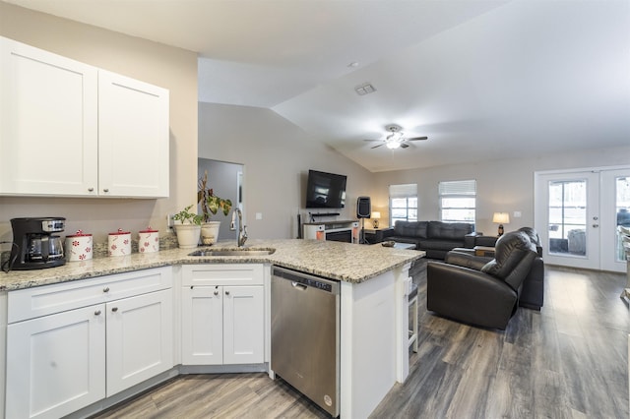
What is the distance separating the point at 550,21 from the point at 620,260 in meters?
4.96

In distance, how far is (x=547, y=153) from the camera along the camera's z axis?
219 inches

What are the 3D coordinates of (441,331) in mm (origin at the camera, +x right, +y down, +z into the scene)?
(1280, 1240, 2682)

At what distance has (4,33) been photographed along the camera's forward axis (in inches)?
66.5

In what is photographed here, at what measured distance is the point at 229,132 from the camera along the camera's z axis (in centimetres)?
446

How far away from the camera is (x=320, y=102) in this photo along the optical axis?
4609mm

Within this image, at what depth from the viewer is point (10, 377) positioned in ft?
4.32

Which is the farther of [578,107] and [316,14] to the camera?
[578,107]

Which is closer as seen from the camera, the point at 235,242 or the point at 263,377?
the point at 263,377

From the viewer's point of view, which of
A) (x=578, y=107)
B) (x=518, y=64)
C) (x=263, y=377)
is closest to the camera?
(x=263, y=377)

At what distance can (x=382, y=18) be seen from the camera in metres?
2.14

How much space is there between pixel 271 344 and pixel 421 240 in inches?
220

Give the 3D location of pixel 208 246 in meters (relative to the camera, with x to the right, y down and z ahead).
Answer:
(-1.00, 0.34, 2.47)

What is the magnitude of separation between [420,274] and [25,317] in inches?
190

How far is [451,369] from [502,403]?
394 millimetres

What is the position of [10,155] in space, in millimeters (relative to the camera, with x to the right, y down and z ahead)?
(-1740, -306, 1514)

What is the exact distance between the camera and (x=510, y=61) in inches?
122

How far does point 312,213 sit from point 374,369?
4518 millimetres

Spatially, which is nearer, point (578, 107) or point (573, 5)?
point (573, 5)

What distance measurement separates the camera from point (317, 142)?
6.24 metres

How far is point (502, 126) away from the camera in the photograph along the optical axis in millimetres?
4621

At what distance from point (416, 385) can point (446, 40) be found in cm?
333

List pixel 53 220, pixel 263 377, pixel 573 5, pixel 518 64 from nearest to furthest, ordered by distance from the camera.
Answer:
1. pixel 53 220
2. pixel 263 377
3. pixel 573 5
4. pixel 518 64
